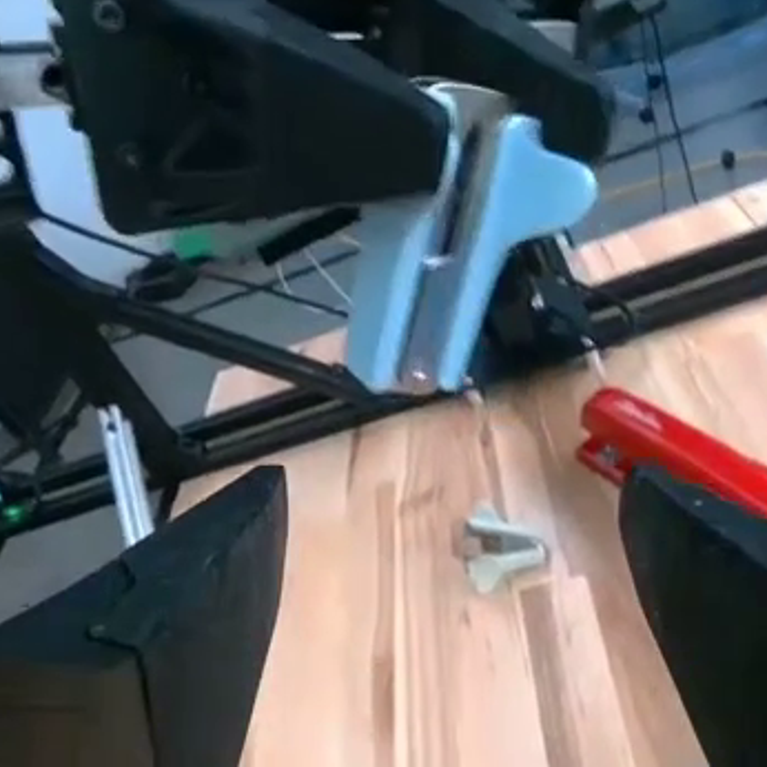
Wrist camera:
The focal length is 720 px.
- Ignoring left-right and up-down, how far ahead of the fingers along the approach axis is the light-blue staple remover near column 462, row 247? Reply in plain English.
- About 29mm.
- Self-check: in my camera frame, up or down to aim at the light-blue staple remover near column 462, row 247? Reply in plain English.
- Shift up, then it points at the light-blue staple remover near column 462, row 247.
